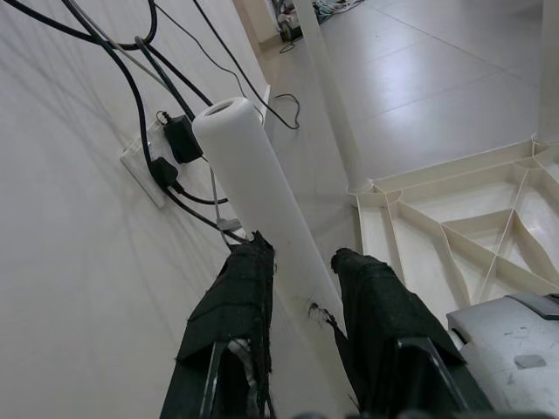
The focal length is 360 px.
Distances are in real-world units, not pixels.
1. Quick check: how far is the spot at pixel 20,120 from the spot at pixel 97,384?
8.6 inches.
2. Find the depth of the spot at pixel 439,180.
25.6 inches.
3. Which is closer to where the photo was taken from, the spot at pixel 524,302 or the spot at pixel 72,241?
The spot at pixel 524,302.
